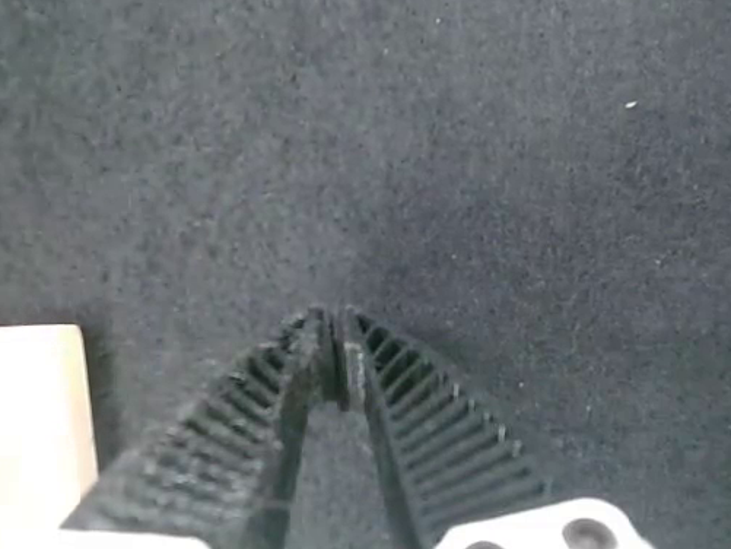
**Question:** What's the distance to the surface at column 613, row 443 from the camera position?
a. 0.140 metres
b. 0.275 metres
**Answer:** a. 0.140 metres

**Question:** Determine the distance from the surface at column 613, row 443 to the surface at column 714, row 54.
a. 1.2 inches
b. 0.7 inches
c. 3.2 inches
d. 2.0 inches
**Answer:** c. 3.2 inches

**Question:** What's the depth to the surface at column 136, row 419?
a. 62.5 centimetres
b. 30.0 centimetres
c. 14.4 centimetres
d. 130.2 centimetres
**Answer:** c. 14.4 centimetres

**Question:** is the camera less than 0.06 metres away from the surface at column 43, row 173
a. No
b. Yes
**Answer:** a. No

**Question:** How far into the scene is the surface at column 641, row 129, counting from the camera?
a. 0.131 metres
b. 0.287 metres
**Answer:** a. 0.131 metres

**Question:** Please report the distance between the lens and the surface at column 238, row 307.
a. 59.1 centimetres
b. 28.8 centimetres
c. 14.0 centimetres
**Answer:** c. 14.0 centimetres

